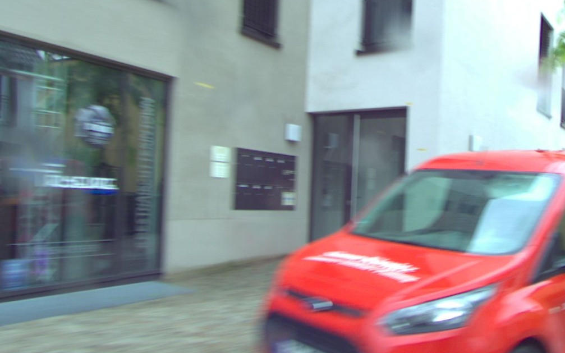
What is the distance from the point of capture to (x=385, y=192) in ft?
15.0

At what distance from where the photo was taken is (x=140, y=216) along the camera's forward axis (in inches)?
287

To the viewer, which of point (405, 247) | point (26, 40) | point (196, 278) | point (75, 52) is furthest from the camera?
point (196, 278)

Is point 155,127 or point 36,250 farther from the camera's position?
point 155,127

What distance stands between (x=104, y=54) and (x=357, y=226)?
396cm

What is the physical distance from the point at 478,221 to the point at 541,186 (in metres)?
1.41

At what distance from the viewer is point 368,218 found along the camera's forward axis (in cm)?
448

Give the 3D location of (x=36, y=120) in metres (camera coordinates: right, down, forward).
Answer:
(-2.71, -0.59, 6.36)

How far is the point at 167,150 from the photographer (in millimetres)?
7559

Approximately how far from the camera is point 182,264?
7.68m

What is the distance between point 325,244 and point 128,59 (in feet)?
13.6

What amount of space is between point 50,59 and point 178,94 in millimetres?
1630

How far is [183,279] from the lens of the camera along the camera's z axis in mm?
7503

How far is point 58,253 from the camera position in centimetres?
652

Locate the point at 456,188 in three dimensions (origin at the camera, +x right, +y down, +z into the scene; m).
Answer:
(1.64, 0.11, 5.15)

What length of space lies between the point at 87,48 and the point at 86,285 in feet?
8.63

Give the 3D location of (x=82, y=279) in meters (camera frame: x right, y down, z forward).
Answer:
(-2.34, 1.16, 6.64)

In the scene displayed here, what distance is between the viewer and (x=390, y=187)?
4.57 metres

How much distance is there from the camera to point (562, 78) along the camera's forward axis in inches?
612

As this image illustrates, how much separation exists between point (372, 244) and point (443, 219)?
1.72 m

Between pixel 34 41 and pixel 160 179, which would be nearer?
pixel 34 41

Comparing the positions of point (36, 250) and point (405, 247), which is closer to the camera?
point (405, 247)

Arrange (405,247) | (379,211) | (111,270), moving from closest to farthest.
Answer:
(405,247) < (379,211) < (111,270)
